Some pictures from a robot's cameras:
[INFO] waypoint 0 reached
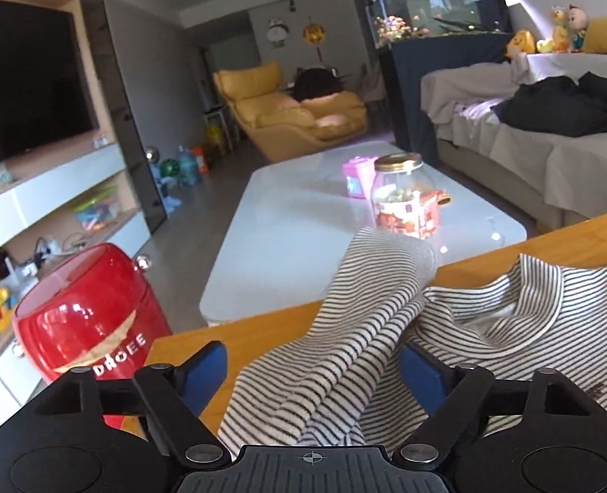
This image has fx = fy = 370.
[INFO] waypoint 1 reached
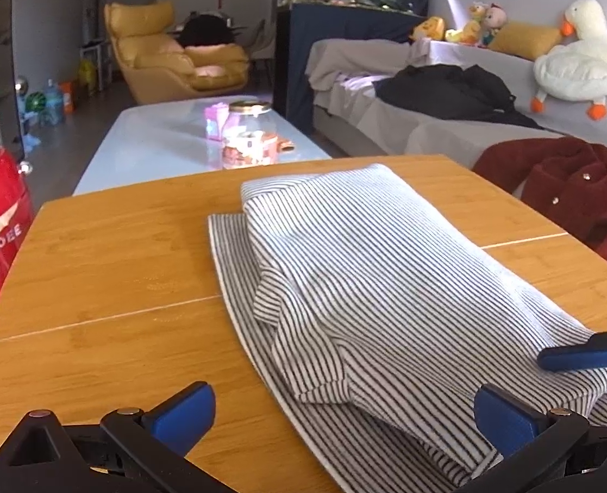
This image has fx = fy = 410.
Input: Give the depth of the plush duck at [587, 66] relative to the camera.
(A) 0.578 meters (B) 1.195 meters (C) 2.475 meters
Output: (B)
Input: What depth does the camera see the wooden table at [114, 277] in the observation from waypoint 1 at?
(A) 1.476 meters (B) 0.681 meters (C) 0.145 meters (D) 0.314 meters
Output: (D)
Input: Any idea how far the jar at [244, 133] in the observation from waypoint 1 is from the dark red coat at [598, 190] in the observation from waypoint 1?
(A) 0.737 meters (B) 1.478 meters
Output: (A)
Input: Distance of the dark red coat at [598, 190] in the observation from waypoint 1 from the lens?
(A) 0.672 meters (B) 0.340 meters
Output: (A)
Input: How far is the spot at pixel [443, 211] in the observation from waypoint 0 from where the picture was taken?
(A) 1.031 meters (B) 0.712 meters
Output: (B)
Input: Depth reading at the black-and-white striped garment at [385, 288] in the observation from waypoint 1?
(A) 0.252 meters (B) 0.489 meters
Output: (A)
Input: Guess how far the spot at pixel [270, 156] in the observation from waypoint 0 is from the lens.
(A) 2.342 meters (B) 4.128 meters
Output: (A)
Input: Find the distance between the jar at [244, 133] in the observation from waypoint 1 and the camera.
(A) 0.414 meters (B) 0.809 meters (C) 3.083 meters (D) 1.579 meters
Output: (B)
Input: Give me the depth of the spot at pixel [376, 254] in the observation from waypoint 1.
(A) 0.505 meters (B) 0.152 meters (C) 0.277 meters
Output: (C)
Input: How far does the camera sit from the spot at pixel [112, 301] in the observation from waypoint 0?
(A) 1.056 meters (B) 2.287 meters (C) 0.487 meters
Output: (C)
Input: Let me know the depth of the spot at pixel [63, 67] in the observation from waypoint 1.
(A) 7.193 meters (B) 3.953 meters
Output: (B)
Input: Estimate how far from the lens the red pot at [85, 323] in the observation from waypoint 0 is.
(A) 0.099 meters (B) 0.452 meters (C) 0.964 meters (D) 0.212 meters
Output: (B)
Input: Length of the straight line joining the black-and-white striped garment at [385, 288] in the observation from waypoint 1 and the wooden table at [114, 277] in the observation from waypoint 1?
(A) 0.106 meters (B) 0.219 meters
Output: (B)
